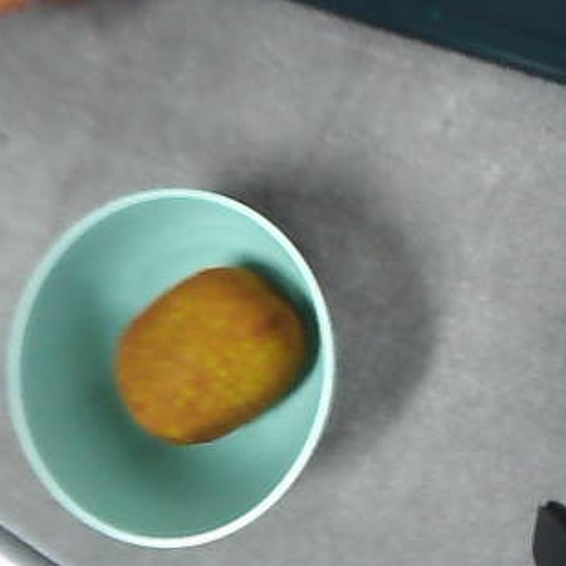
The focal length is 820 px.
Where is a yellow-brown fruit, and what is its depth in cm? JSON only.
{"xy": [211, 354], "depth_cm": 27.9}
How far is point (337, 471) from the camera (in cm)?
30.7
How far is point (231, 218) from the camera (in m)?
0.281
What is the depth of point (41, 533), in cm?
35.1
